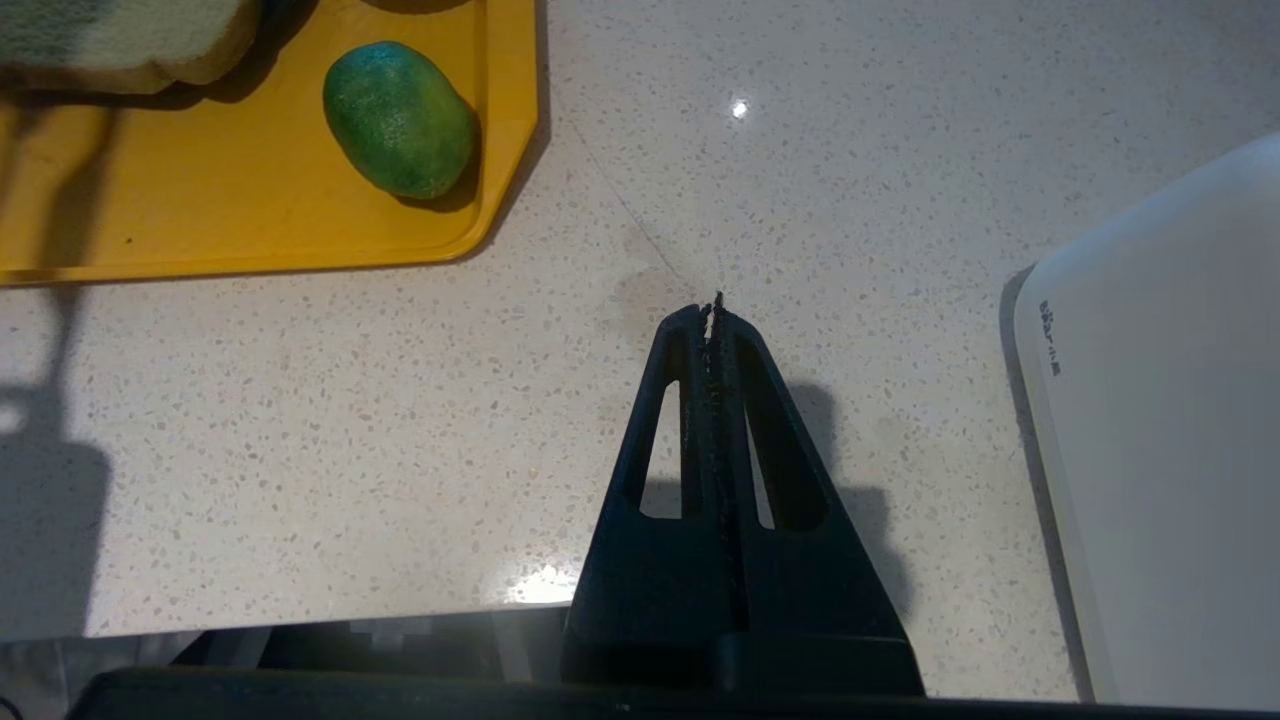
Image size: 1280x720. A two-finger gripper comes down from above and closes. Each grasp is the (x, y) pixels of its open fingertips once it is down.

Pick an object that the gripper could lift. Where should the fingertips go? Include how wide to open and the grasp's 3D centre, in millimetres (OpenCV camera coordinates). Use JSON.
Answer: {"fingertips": [[329, 171], [485, 95]], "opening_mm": 84, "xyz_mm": [-114, -112, 309]}

